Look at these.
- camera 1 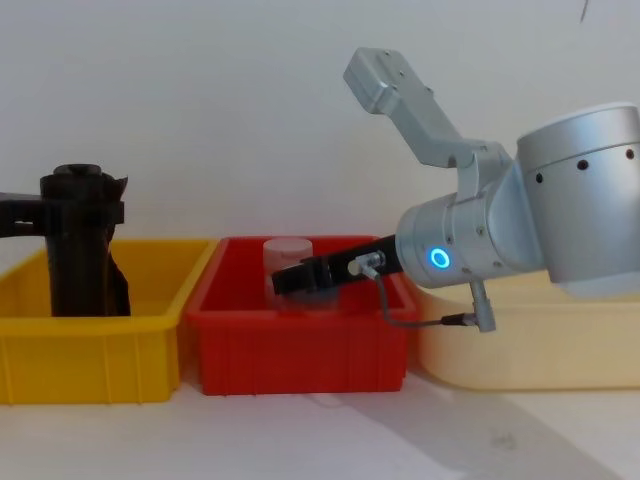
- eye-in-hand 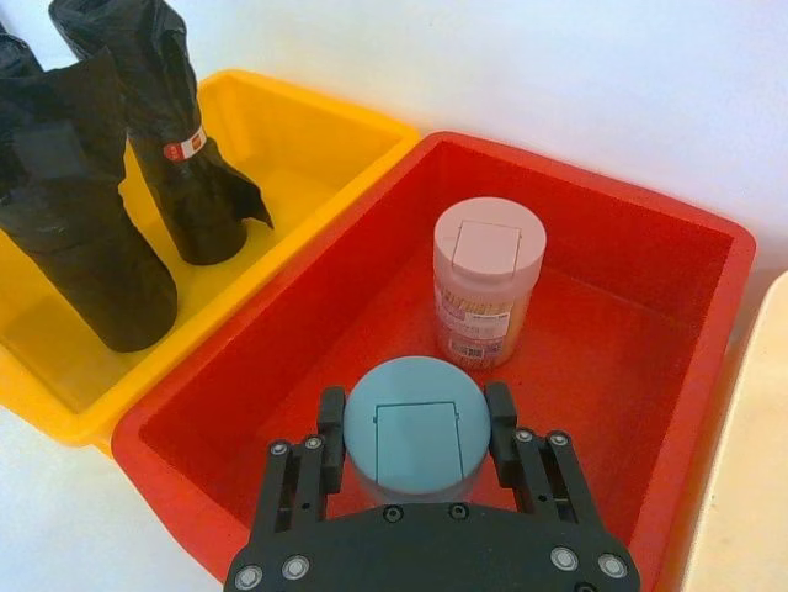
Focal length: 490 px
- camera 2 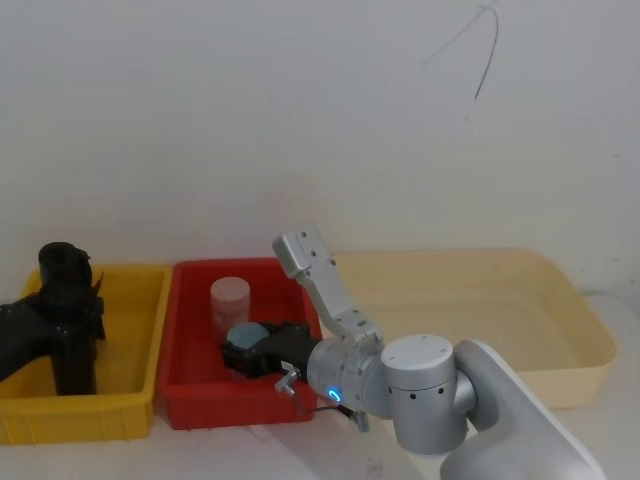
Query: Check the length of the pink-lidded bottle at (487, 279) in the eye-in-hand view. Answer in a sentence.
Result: The longest measurement of the pink-lidded bottle at (487, 279) in the eye-in-hand view is around 8.7 cm.
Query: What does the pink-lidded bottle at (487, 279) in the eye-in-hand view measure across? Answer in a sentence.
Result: Side to side, the width of the pink-lidded bottle at (487, 279) in the eye-in-hand view is about 4.6 cm.
